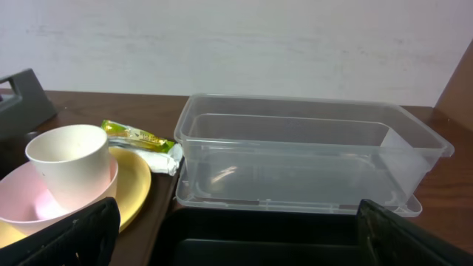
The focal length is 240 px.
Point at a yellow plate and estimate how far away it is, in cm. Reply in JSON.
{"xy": [134, 169], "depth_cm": 33.6}
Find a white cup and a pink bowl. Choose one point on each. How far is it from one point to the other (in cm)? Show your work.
White cup: at (66, 152), depth ~ 27.8 cm
Pink bowl: at (32, 210), depth ~ 27.4 cm
Gap across the image ~ 7.7 cm
Depth gap = 27.8 - 27.4 = 0.4 cm
Straight-line distance = sqrt(gap across the image**2 + depth gap**2) = sqrt(7.7**2 + 0.4**2) = 7.7 cm
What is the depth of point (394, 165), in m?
0.284
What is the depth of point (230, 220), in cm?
27.7
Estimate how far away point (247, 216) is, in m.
0.276
